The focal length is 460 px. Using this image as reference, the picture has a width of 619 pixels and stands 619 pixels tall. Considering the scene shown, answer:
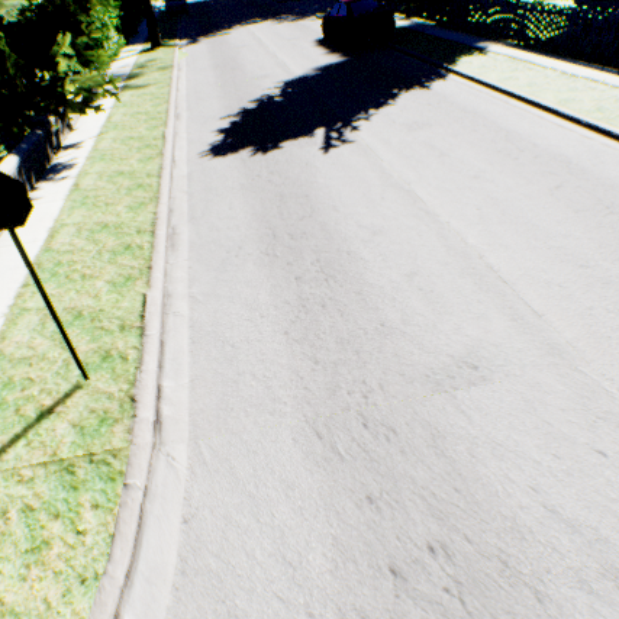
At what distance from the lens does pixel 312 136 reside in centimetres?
1134

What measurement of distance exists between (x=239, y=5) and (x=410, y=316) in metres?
49.2

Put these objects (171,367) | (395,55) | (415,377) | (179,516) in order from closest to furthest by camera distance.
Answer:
1. (179,516)
2. (415,377)
3. (171,367)
4. (395,55)

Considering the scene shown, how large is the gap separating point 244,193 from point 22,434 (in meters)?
5.99

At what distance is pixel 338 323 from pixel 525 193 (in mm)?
4537

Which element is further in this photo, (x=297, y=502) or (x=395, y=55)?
(x=395, y=55)

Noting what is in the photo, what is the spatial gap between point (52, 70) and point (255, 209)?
19.0ft

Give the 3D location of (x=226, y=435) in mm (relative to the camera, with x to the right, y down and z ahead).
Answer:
(-804, 1214, 4354)

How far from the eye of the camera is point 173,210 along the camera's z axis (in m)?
8.60

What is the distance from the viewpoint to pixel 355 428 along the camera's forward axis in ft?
14.3

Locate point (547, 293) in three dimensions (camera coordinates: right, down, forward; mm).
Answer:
(2830, -179, 5835)

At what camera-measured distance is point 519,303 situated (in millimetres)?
5706

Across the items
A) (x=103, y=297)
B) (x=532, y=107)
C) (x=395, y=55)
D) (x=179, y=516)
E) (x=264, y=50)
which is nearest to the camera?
(x=179, y=516)

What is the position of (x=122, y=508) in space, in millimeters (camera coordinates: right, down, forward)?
(-1553, 1645, 3660)

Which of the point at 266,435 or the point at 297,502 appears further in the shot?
the point at 266,435

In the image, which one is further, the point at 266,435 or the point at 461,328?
the point at 461,328

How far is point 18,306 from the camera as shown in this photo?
20.1 feet

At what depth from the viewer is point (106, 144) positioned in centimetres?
1197

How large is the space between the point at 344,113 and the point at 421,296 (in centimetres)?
842

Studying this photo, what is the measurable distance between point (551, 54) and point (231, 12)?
3253 cm

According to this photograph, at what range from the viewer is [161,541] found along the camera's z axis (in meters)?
3.51

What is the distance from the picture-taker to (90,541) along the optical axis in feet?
11.3

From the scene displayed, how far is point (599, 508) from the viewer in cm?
363
